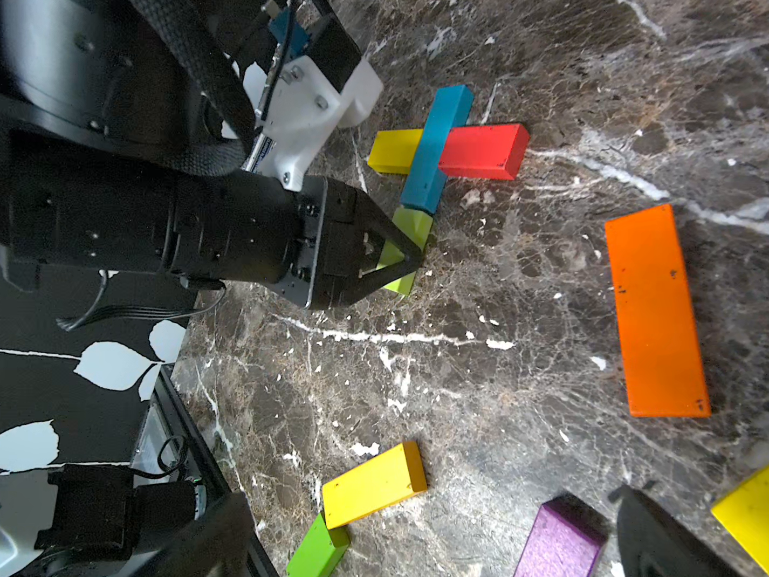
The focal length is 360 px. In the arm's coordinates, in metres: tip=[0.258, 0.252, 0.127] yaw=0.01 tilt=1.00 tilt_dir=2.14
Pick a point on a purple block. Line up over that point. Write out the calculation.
Purple block: at (562, 547)
Going straight down, the gripper lands at: (577, 477)
Error right in the picture: about -0.005 m
Error up in the picture: about -0.026 m
Picture right, in the arm's axes = (cos(yaw), sin(yaw)) = (cos(0.01), sin(0.01)) = (1.000, 0.010)
Picture up, in the arm's axes = (-sin(yaw), cos(yaw)) = (-0.010, 1.000)
Move = error right * picture right + error up * picture up = -0.005 * (1.000, 0.010) + (-0.026) * (-0.010, 1.000) = (-0.005, -0.026) m
Target = tip + move = (0.258, 0.252) + (-0.005, -0.026) = (0.253, 0.226) m
Length of the move = sqrt((-0.005)^2 + (-0.026)^2) = 0.026 m
Already lined up (within 0.02 m)? 0.026 >= 0.02, so no
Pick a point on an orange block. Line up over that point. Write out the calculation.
Orange block: at (666, 392)
Going straight down, the gripper lands at: (577, 477)
Error right in the picture: about 0.046 m
Error up in the picture: about 0.036 m
Picture right, in the arm's axes = (cos(yaw), sin(yaw)) = (cos(0.01), sin(0.01)) = (1.000, 0.010)
Picture up, in the arm's axes = (-sin(yaw), cos(yaw)) = (-0.010, 1.000)
Move = error right * picture right + error up * picture up = 0.046 * (1.000, 0.010) + 0.036 * (-0.010, 1.000) = (0.046, 0.036) m
Target = tip + move = (0.258, 0.252) + (0.046, 0.036) = (0.304, 0.288) m
Length of the move = sqrt(0.046^2 + 0.036^2) = 0.058 m
Already lined up (within 0.02 m)? 0.058 >= 0.02, so no
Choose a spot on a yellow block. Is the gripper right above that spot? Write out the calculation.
Yellow block: at (379, 484)
Going straight down, the gripper lands at: (577, 477)
Error right in the picture: about -0.126 m
Error up in the picture: about -0.011 m
Picture right, in the arm's axes = (cos(yaw), sin(yaw)) = (cos(0.01), sin(0.01)) = (1.000, 0.010)
Picture up, in the arm's axes = (-sin(yaw), cos(yaw)) = (-0.010, 1.000)
Move = error right * picture right + error up * picture up = -0.126 * (1.000, 0.010) + (-0.011) * (-0.010, 1.000) = (-0.126, -0.012) m
Target = tip + move = (0.258, 0.252) + (-0.126, -0.012) = (0.132, 0.240) m
Length of the move = sqrt((-0.126)^2 + (-0.012)^2) = 0.127 m
Lined up (within 0.02 m)? 0.127 >= 0.02, so no
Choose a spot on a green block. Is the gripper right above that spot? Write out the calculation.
Green block: at (325, 544)
Going straight down, the gripper lands at: (577, 477)
Error right in the picture: about -0.183 m
Error up in the picture: about -0.053 m
Picture right, in the arm's axes = (cos(yaw), sin(yaw)) = (cos(0.01), sin(0.01)) = (1.000, 0.010)
Picture up, in the arm's axes = (-sin(yaw), cos(yaw)) = (-0.010, 1.000)
Move = error right * picture right + error up * picture up = -0.183 * (1.000, 0.010) + (-0.053) * (-0.010, 1.000) = (-0.182, -0.055) m
Target = tip + move = (0.258, 0.252) + (-0.182, -0.055) = (0.076, 0.197) m
Length of the move = sqrt((-0.182)^2 + (-0.055)^2) = 0.190 m
Lined up (within 0.02 m)? 0.190 >= 0.02, so no
